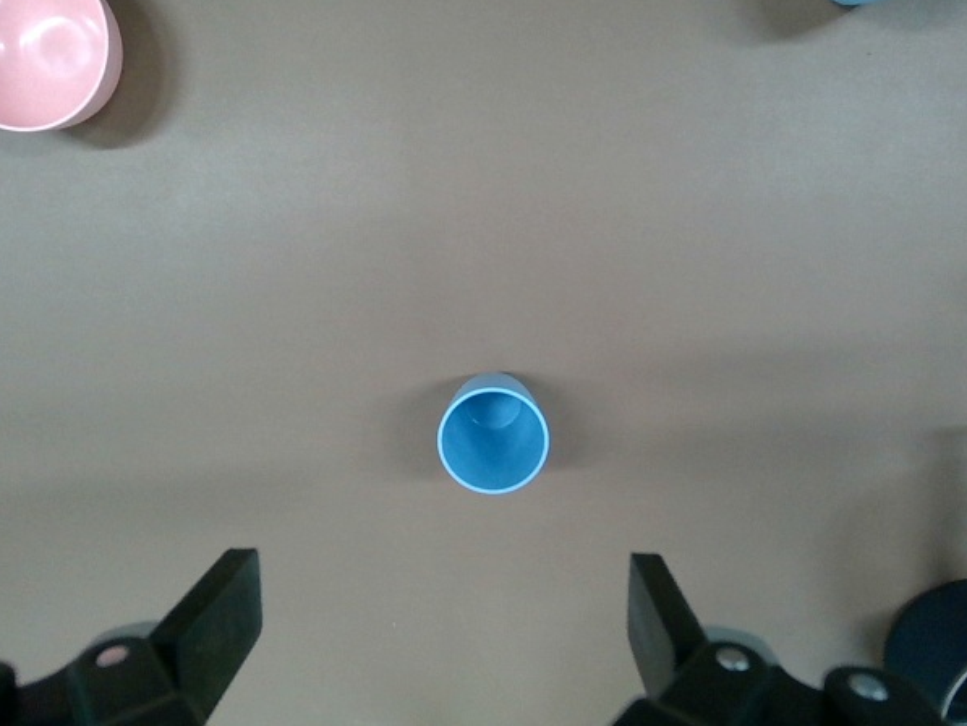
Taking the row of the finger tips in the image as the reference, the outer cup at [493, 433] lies above it.
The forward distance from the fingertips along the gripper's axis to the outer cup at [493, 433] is 0.37 m.
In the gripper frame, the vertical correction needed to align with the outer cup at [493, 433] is 0.06 m down.
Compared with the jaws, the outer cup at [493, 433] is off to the right.
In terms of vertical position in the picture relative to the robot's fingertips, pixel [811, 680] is further down.
